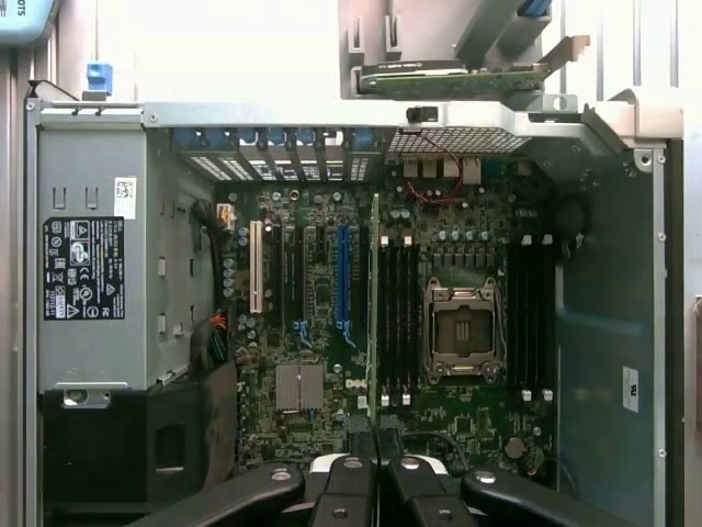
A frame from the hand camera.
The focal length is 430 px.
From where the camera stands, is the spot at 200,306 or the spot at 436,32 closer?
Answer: Going with the spot at 200,306.
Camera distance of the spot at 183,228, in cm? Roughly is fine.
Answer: The spot at 183,228 sits about 34 cm away.
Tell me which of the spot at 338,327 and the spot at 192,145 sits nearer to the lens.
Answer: The spot at 192,145 sits closer.
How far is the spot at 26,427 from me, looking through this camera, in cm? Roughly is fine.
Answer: It's 26 cm away.
